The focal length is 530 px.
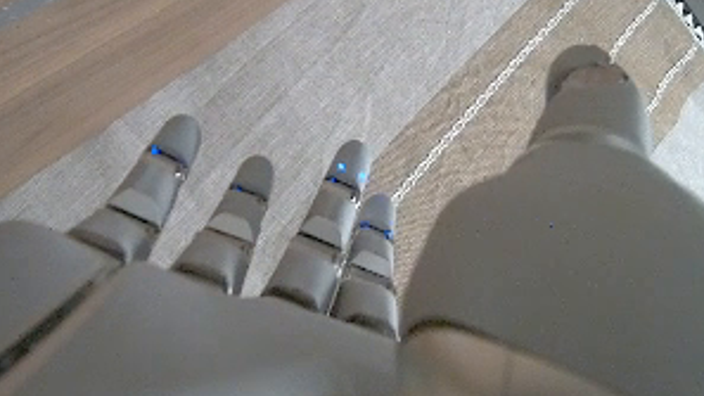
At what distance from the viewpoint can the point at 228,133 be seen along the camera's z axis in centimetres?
62.0

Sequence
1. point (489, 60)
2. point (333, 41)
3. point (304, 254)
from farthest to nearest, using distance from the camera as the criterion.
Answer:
point (489, 60), point (333, 41), point (304, 254)

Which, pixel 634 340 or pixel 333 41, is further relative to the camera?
pixel 333 41

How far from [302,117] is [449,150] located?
0.210 meters

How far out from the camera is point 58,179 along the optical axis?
1.774 ft

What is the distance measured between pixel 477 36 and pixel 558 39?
160mm

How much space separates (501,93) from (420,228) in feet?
0.821

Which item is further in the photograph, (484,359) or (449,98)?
(449,98)

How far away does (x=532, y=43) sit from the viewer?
83.2cm

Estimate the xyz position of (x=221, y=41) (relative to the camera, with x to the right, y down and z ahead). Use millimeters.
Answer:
(-155, -174, 623)

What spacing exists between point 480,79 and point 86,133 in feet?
1.735

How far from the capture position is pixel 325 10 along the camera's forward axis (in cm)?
71.0

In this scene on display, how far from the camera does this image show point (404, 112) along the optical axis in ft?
2.342

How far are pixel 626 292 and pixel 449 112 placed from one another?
2.333ft

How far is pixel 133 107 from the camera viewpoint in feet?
1.911

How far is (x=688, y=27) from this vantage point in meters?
1.000

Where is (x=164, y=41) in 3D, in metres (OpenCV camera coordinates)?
(-0.180, -0.141, 0.505)

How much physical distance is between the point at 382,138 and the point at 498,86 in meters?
0.221

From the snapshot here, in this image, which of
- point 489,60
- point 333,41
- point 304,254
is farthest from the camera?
point 489,60

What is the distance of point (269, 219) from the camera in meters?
0.611

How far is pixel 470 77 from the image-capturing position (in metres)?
0.770

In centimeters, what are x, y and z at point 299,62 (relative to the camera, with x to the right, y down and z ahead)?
(-6.7, -16.3, 67.6)

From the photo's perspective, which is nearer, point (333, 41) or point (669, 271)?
point (669, 271)
